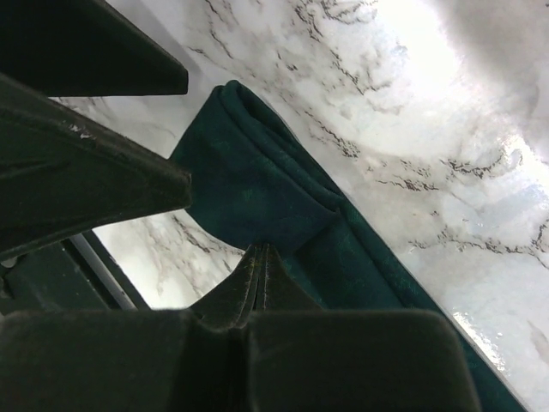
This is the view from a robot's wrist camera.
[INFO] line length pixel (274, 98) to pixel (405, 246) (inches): 4
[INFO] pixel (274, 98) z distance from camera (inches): 6
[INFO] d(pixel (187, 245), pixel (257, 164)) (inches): 3
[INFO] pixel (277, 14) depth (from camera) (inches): 6
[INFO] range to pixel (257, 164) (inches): 5
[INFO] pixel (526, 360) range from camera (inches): 6
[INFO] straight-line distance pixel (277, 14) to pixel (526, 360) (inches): 7
